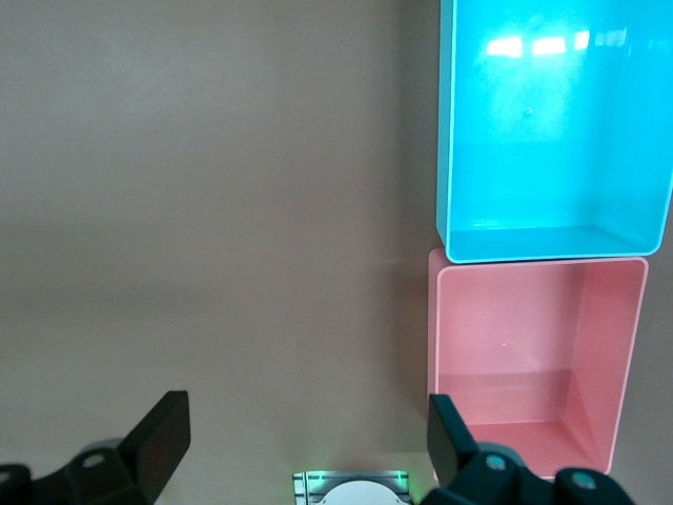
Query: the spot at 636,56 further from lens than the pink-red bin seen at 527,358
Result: No.
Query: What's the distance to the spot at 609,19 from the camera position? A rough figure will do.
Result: 47 centimetres.
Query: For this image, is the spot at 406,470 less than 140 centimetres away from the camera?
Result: Yes.
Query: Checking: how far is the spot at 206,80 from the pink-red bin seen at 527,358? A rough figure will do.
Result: 59 centimetres.
